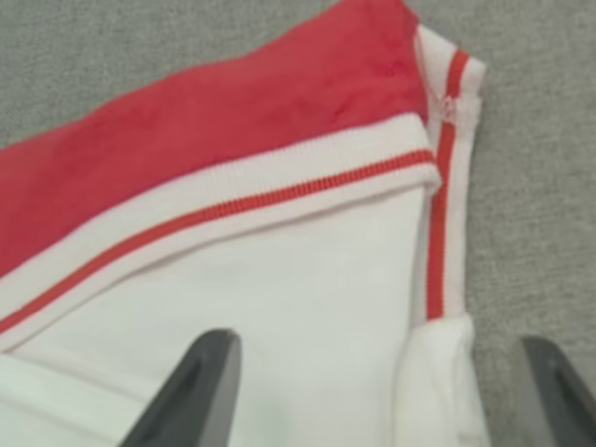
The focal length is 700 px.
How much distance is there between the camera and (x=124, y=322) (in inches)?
5.94

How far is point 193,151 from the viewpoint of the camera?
0.535ft

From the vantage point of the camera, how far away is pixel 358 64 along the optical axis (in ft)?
0.530

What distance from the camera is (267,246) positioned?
0.485 feet

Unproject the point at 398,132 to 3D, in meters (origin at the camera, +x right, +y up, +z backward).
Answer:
(0.021, 0.019, -0.148)

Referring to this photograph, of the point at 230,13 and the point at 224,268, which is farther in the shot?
the point at 230,13

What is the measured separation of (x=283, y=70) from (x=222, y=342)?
0.084 m

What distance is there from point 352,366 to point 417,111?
0.189 ft

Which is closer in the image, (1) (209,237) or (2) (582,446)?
(2) (582,446)

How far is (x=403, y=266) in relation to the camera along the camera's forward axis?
0.136m

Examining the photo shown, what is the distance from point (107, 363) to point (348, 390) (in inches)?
2.08

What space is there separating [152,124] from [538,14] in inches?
3.81

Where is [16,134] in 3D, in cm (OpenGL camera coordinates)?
(-7.8, 2.4, -20.9)

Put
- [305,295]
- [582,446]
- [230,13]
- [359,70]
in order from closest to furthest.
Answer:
[582,446], [305,295], [359,70], [230,13]

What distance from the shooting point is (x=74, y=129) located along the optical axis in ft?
0.589

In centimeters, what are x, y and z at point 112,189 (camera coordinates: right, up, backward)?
(-4.2, 0.7, -16.7)

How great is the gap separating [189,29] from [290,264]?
9.5 centimetres

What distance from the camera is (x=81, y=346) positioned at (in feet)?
0.496

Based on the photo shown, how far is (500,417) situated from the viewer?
12.6 cm

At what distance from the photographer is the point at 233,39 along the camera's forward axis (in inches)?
7.92

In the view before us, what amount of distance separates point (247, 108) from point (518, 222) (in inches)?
2.58

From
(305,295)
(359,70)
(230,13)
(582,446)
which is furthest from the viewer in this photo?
(230,13)
